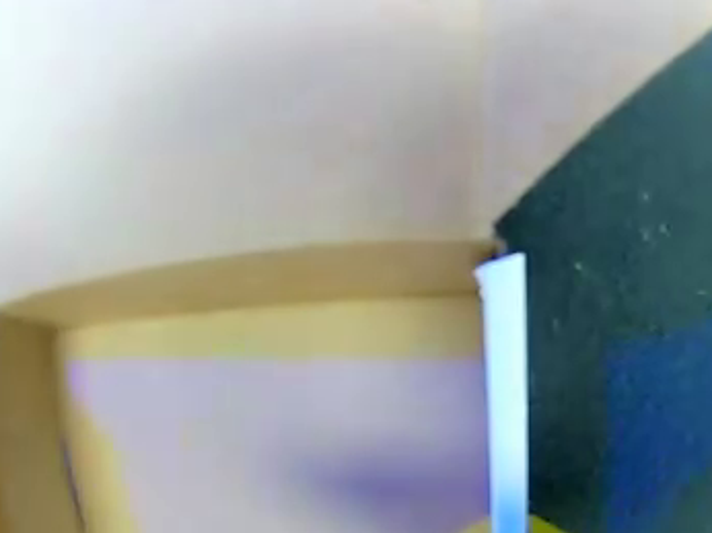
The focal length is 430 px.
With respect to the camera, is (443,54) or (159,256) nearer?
(443,54)

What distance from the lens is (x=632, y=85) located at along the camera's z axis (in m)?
0.092

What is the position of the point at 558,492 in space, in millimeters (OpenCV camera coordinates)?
(47, 55, 86)

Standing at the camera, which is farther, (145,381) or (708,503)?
(145,381)

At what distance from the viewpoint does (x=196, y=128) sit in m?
0.137

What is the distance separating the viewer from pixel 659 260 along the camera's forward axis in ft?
0.279

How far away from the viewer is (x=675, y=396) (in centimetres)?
7.9

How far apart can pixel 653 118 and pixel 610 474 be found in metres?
0.095

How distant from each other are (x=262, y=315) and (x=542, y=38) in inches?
4.29

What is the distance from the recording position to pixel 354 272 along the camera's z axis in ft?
0.364

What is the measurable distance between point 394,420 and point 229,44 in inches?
5.48

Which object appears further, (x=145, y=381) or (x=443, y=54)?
(x=145, y=381)

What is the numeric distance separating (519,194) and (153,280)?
0.117m

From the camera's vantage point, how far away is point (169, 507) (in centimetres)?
12.6

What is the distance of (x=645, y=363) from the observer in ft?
0.272

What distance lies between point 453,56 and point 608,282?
75 millimetres

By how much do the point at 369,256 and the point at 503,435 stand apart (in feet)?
0.198

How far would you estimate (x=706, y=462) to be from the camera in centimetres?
7.3

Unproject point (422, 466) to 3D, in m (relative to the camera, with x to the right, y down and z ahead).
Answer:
(0.015, 0.049, 0.098)

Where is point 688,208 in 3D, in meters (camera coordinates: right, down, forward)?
(0.080, -0.019, 0.084)

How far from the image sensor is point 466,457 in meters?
0.094
